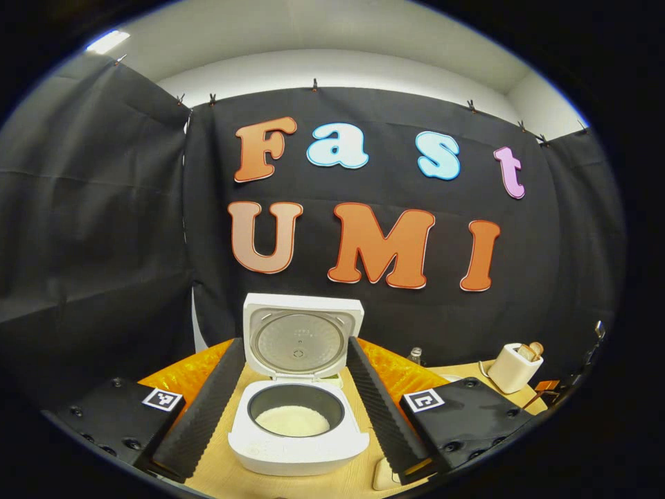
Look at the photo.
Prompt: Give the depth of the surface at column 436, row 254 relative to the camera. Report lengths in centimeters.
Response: Estimated at 75.8 centimeters.

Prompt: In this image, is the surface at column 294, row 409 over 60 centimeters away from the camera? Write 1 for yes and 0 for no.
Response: 0

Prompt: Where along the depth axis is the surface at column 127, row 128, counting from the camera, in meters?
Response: Roughly 0.425 meters from the viewpoint.

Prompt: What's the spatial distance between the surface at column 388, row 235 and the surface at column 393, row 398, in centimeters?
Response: Looks like 71.9 centimeters.

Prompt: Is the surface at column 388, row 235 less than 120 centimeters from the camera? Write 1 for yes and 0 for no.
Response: 1

